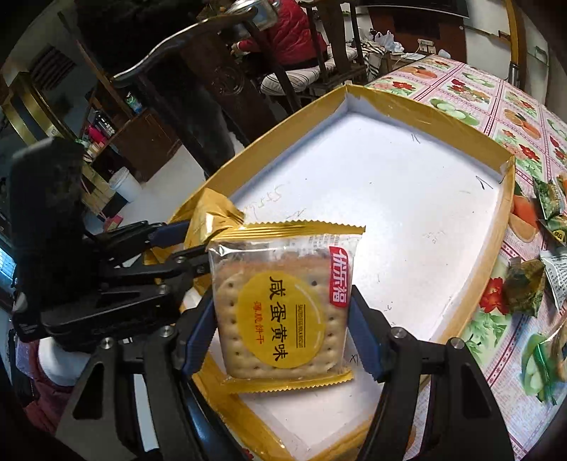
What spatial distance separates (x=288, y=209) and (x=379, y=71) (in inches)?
76.35

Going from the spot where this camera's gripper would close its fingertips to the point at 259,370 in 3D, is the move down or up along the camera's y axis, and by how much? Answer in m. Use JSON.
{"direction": "down", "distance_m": 0.036}

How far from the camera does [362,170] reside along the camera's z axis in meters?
0.20

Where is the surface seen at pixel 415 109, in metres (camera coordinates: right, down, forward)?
(0.150, -0.140, 0.181)

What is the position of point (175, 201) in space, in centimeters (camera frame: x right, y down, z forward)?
(-91.4, -28.3, 171.0)

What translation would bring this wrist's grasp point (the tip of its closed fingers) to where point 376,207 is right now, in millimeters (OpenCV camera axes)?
(80, -59, 44)

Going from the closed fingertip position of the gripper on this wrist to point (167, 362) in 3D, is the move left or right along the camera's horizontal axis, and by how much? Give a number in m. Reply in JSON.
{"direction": "left", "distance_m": 0.040}

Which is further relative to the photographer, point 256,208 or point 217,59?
point 217,59

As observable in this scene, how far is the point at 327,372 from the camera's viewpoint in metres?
0.10

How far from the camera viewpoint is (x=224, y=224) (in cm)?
14.2

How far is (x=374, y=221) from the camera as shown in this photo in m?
0.17

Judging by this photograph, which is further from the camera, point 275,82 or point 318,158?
point 275,82

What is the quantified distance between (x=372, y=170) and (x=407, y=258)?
0.311ft

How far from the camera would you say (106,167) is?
2071 millimetres

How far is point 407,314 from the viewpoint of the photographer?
0.404 feet

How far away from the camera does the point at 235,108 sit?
0.49 metres

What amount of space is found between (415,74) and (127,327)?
52.5 centimetres

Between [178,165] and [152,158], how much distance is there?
46.1cm

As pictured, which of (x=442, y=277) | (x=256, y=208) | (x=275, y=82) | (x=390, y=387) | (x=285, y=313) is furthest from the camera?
(x=275, y=82)

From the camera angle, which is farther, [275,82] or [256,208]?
[275,82]

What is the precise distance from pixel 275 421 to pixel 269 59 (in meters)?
0.75

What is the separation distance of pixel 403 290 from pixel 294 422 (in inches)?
4.70

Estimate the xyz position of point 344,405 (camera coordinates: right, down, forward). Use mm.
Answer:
(41, 111, 105)

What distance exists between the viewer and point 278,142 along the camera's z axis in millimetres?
222

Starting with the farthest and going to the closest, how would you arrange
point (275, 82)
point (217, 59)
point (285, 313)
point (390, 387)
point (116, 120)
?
point (116, 120), point (275, 82), point (217, 59), point (285, 313), point (390, 387)

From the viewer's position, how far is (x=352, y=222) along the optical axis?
173mm

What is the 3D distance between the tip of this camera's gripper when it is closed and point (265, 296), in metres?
0.03
